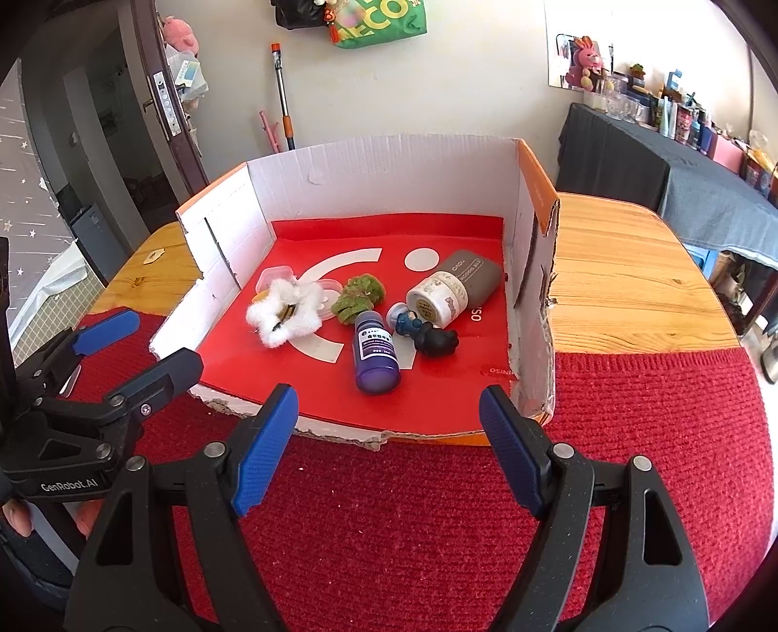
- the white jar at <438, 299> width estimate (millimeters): 39
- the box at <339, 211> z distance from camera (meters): 0.30
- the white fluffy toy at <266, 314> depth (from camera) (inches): 9
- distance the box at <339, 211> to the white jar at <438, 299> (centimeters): 17
